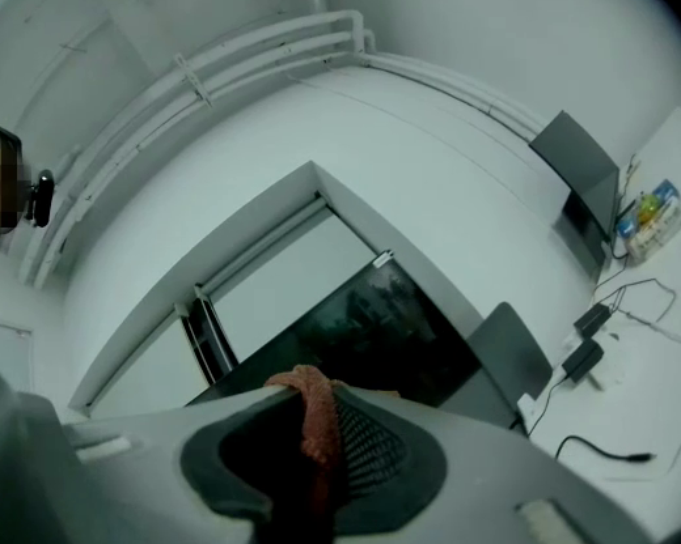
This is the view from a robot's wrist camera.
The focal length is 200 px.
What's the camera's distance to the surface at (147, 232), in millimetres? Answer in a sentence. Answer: From where the picture was taken, the surface at (147, 232) is about 744 millimetres away.
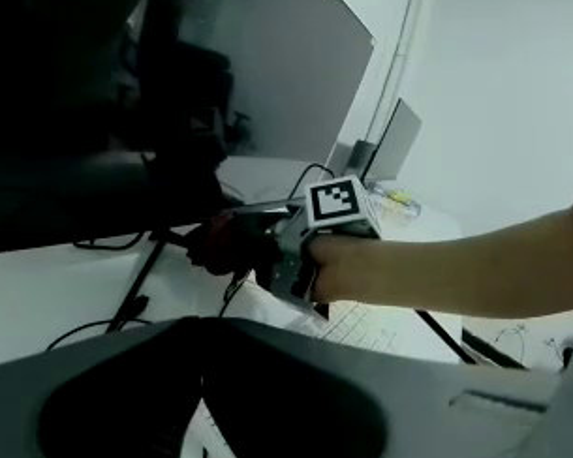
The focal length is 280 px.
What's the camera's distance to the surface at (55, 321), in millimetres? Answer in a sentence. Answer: From where the picture was taken, the surface at (55, 321) is about 247 millimetres away.
